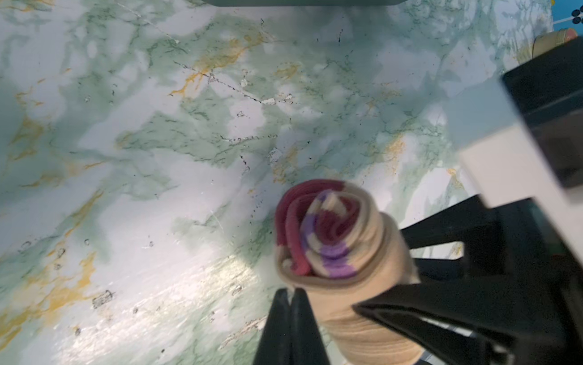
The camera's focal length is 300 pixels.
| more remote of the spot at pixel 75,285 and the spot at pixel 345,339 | The spot at pixel 345,339. |
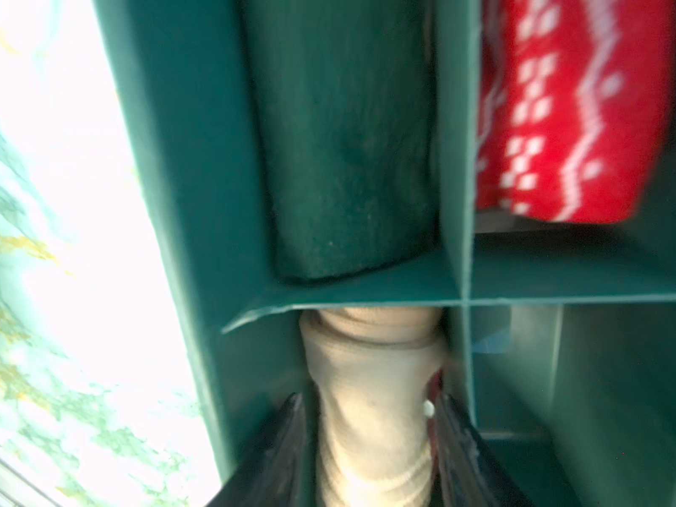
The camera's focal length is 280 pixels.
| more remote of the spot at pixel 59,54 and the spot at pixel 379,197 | The spot at pixel 59,54. |
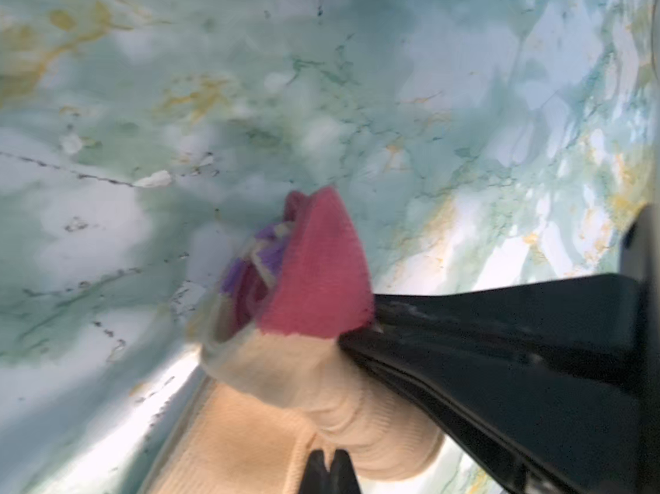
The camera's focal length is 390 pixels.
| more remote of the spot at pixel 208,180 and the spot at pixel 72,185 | The spot at pixel 208,180. |
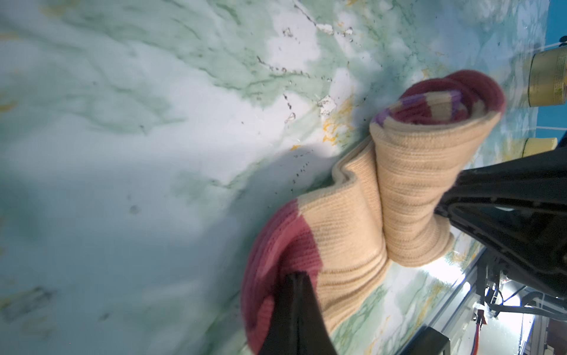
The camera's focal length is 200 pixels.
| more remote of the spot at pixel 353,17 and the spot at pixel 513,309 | The spot at pixel 513,309. |
